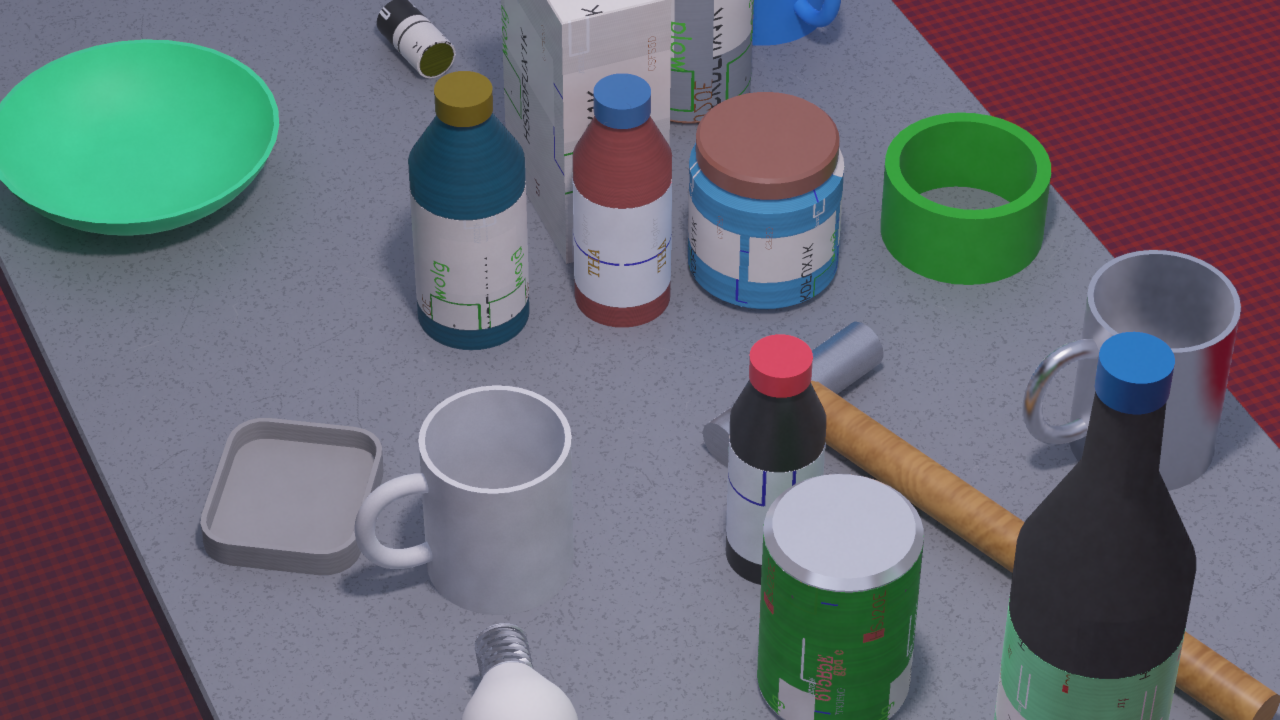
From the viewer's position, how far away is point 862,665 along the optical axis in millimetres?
1437

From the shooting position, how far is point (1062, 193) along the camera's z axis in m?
2.841

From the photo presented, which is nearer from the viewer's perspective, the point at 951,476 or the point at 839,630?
the point at 839,630

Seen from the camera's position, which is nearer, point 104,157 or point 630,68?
point 630,68

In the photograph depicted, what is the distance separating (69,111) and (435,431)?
1.314 ft

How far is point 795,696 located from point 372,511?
0.222 metres

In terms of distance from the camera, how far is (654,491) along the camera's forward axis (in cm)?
159.2

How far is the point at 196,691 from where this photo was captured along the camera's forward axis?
4.954 ft

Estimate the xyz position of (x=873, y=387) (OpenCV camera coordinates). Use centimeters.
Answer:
(12.4, 1.5, 164.8)

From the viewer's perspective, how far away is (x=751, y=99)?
1.675 metres

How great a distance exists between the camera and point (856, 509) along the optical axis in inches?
56.34

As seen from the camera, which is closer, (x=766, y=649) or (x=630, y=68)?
(x=766, y=649)

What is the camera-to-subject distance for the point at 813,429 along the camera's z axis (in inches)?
58.36

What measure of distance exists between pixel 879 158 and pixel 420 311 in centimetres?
29.5

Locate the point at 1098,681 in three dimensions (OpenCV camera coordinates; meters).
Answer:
(0.194, 0.136, 1.306)

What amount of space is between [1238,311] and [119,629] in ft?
3.860

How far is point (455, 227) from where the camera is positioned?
160.8 cm
